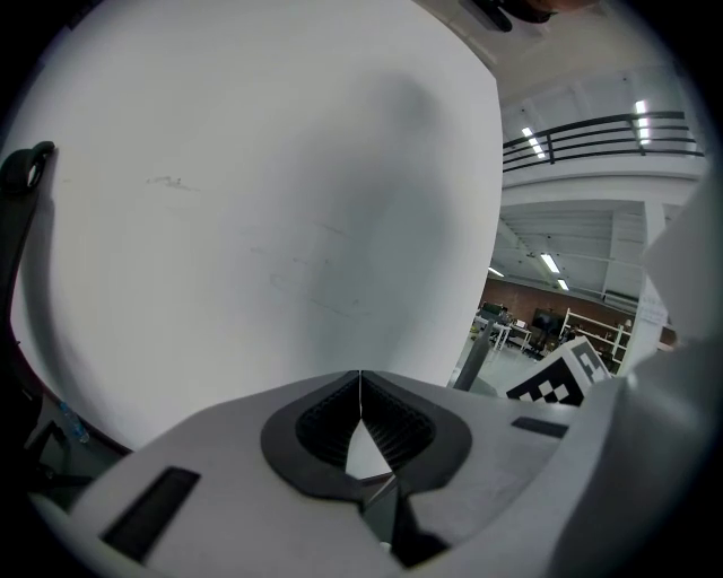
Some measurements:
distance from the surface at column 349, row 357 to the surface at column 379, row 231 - 26 cm.
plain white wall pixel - column 259, row 193
